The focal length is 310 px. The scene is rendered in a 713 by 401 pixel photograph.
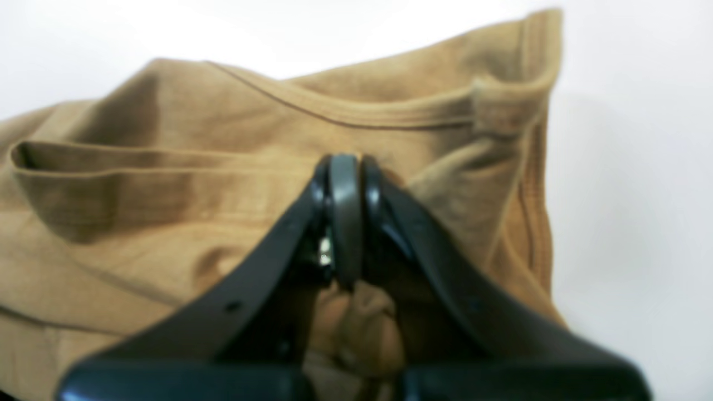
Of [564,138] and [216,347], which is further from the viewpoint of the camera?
[564,138]

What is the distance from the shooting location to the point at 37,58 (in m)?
0.142

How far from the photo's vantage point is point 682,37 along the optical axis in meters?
0.108

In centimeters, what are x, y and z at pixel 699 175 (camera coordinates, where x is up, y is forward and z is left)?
(0.9, 10.8, -12.3)

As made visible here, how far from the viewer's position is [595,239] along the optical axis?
11.2 cm

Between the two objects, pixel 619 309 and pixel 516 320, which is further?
pixel 619 309

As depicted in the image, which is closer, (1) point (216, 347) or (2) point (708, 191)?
(1) point (216, 347)

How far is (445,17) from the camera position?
118 mm

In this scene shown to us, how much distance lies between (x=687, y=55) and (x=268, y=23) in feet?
0.520

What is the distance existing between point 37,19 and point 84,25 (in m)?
0.027

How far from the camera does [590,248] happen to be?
112mm

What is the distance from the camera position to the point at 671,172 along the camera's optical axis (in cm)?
10.8

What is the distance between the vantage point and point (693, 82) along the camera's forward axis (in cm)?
10.7

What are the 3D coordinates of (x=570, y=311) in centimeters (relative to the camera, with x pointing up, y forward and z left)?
(-4.1, 11.3, -8.0)

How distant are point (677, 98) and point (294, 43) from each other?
0.145m

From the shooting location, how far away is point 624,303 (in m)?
0.111

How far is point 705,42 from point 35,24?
28.3cm

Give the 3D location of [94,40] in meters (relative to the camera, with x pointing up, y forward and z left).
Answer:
(0.074, 0.138, 0.120)

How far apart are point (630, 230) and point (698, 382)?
0.203 ft

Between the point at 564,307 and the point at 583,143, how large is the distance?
6.1cm

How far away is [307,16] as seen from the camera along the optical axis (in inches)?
4.90
